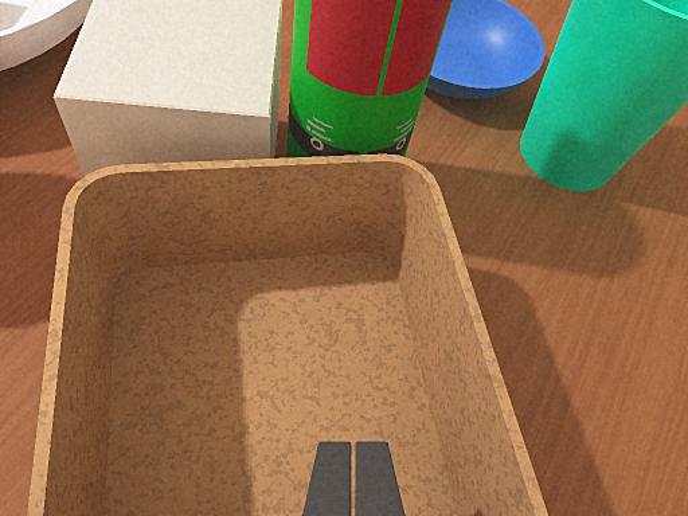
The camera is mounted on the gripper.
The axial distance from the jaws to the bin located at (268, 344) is 3.1 inches.
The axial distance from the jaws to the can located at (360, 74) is 2.8 inches.
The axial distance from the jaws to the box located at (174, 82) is 3.3 inches.
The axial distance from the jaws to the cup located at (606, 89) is 4.9 inches.
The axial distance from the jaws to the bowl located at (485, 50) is 9.5 inches.
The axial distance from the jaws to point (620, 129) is 5.3 inches.
